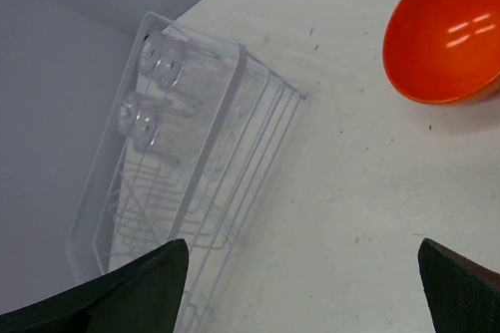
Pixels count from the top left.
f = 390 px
**Fingertip proximity: the small orange bowl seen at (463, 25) or the dish rack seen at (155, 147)?**
the small orange bowl

